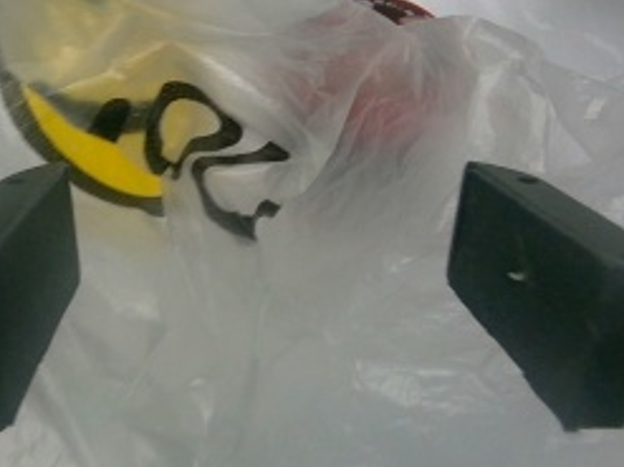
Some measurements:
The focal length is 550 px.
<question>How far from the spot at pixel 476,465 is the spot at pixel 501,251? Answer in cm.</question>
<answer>12.1 centimeters</answer>
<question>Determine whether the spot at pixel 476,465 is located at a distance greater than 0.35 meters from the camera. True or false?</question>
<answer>False</answer>
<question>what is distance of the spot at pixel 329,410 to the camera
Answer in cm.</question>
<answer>19.6 centimeters</answer>
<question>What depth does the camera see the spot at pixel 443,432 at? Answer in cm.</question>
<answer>19.7 centimeters</answer>
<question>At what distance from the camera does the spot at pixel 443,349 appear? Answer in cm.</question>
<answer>20.9 centimeters</answer>
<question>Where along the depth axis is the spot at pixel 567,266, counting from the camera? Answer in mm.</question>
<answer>85 millimeters</answer>
